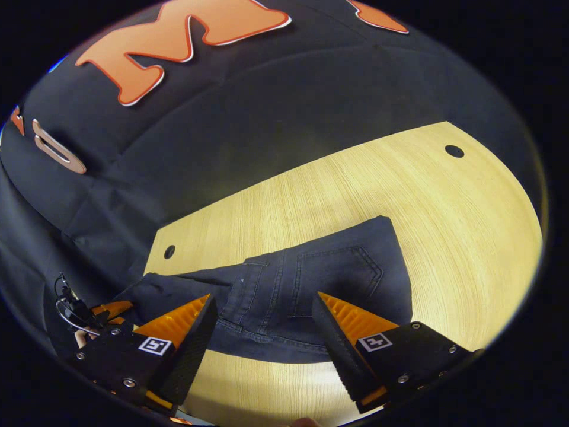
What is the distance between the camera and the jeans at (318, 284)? Roughly 0.221 m.
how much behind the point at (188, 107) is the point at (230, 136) By about 0.085 m.
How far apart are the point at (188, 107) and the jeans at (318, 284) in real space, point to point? Roughly 0.403 m in a straight line.
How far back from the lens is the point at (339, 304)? Looks like 0.119 m.
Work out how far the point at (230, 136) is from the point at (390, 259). The distance is about 0.379 m.
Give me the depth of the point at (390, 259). Estimated at 0.192 m.
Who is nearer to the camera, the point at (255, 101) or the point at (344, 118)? The point at (255, 101) sits closer.
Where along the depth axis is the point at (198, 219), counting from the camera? Estimated at 0.517 m.
